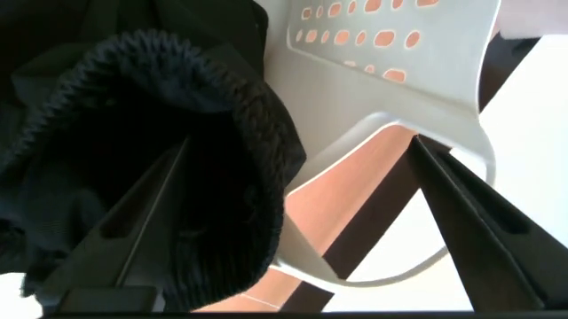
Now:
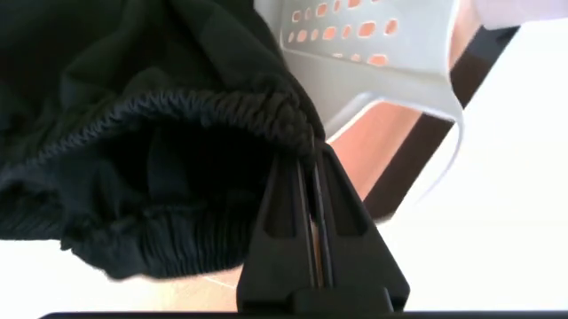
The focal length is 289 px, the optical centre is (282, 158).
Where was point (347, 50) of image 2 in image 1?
[360, 60]
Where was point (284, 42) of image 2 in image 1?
[291, 41]
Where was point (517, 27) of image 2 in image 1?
[539, 38]
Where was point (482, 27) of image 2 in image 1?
[498, 34]
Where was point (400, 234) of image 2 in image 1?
[396, 246]
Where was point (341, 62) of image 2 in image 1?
[352, 72]
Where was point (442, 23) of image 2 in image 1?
[475, 44]
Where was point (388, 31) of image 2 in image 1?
[409, 44]
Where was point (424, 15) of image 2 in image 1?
[454, 32]
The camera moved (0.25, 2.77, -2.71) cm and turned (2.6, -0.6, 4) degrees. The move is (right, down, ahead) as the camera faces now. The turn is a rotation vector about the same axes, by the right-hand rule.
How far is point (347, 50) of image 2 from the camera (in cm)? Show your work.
In image 1: (360, 60)
Lens distortion: small
With the camera's turn undone = (360, 60) rotated by (-2.6, 0.6, -4) degrees = (356, 69)
Parallax in y = 69 - 50 = 19 px
Pixels from centre = 69 - 158 = -89 px
Depth = (focal length × move down - pixels from centre × move ahead) / parallax = (289 × 2.77 - (-89) × (-2.71)) / 19 = (800.53 - 241.19) / 19 = 559.34 / 19 = 29.4 cm
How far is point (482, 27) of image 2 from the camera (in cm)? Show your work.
In image 1: (498, 34)
Lens distortion: small
With the camera's turn undone = (498, 34) rotated by (-2.6, 0.6, -4) degrees = (490, 34)
Parallax in x = 490 - 482 = 8 px, too small to triangulate
Depth by eye ≈ 62.4 cm
